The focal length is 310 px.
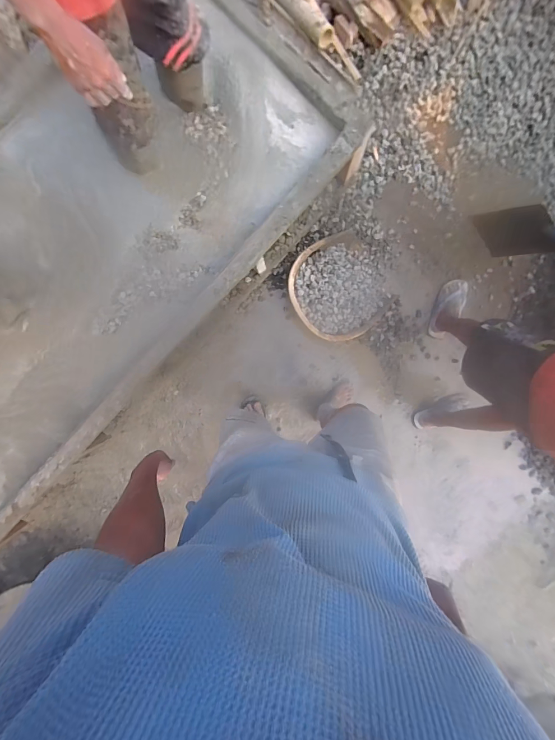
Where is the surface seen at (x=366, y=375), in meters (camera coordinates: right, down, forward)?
(0.412, 0.027, 1.448)

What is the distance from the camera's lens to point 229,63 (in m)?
1.033

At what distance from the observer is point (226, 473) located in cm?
53.2

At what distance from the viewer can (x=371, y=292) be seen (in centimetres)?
134.0

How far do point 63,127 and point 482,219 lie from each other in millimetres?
1582

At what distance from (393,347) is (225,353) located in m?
0.765

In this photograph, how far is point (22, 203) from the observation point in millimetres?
1039

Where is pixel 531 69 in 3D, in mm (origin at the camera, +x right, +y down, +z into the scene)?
(947, -1121, 1175)

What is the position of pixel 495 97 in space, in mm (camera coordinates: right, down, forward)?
(860, -1072, 1239)

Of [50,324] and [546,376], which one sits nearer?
[546,376]

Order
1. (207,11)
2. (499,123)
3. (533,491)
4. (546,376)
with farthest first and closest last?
(533,491) > (499,123) > (207,11) > (546,376)

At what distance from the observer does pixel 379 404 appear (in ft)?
4.748

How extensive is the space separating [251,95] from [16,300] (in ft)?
3.389

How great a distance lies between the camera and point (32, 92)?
0.959 m

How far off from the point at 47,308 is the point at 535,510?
7.211 feet

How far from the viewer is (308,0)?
116.6 centimetres

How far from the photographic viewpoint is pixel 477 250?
1.378 m

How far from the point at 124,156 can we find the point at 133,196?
0.158 m

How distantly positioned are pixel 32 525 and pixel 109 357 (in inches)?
33.81

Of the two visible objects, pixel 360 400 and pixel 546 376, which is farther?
pixel 360 400

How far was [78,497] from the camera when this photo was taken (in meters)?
1.364

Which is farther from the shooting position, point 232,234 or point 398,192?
point 398,192

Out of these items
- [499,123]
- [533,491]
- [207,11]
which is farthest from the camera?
[533,491]
